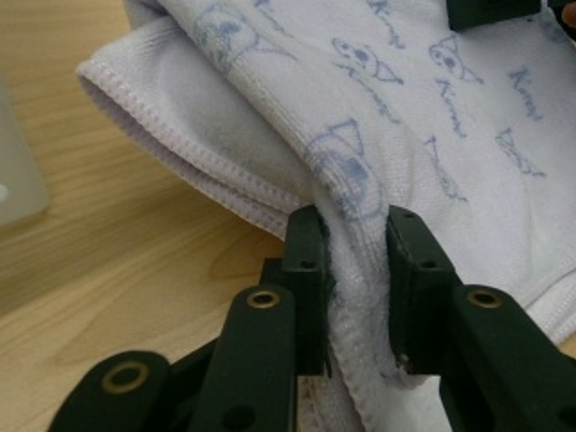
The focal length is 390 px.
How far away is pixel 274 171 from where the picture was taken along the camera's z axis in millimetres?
100

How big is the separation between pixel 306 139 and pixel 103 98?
5.8 centimetres

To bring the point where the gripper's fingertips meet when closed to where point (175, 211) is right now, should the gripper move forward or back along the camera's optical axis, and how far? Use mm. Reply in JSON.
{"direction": "forward", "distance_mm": 56}

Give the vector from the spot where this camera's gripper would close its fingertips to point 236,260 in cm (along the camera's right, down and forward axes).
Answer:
(-3.8, 1.2, 5.0)

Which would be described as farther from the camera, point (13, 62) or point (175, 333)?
point (13, 62)

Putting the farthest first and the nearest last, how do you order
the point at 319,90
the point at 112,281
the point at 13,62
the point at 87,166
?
the point at 13,62, the point at 87,166, the point at 112,281, the point at 319,90

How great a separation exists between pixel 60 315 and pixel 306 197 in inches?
3.85

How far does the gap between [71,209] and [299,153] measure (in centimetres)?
11.2

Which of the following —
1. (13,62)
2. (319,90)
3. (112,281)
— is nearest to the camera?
(319,90)

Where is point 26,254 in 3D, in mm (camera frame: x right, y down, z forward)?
(-95, 14, 146)

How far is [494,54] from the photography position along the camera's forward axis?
189mm

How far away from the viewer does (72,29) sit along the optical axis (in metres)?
0.22

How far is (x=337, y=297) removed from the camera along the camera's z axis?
0.09 metres

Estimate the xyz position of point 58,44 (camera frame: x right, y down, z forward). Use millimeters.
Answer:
(-119, -89, 208)

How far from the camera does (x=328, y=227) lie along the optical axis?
3.69 inches

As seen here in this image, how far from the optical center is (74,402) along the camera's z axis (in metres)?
0.05

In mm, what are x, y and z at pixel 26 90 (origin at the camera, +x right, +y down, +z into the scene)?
(-121, -58, 187)

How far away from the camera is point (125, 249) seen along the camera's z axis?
0.507 ft

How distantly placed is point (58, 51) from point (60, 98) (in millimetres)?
35

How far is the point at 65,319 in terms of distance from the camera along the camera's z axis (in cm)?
13.7

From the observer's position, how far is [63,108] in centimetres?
18.5

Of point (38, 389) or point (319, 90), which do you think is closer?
point (319, 90)

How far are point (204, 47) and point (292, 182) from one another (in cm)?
3.9

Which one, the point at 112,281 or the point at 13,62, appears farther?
the point at 13,62

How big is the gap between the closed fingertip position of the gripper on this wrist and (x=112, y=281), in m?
0.09

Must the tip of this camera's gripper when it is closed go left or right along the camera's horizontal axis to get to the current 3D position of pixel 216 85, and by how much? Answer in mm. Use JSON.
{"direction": "left", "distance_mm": 35}

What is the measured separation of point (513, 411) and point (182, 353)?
11.3cm
